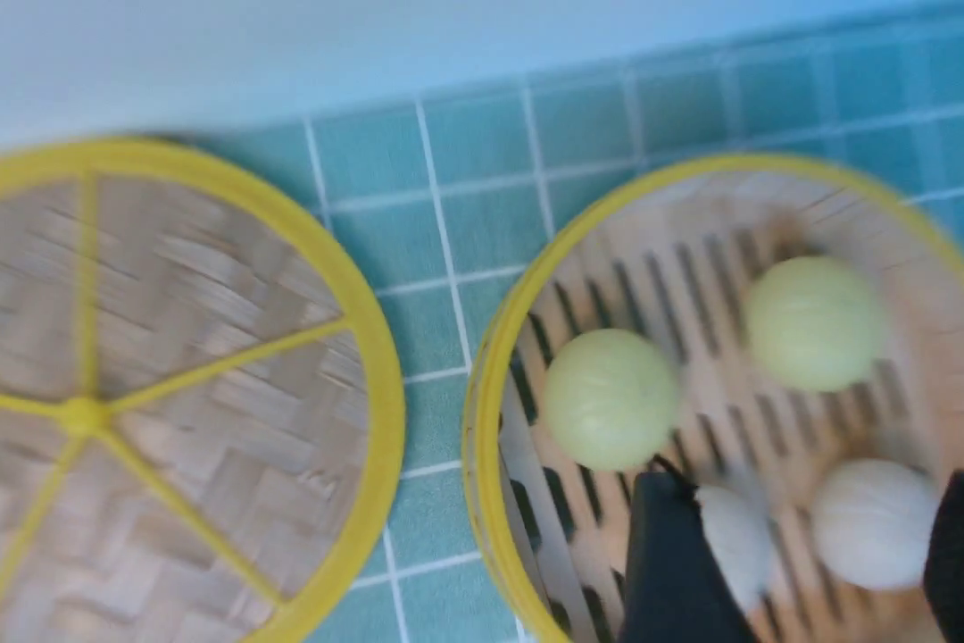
Q: Is the yellow-green bun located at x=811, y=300 under 1 inch across?
1) Yes 2) No
A: 2
Q: which direction does the yellow-green bun need to be dragged to reach the basket located at x=649, y=269, right or left?
1) right 2) left
A: 2
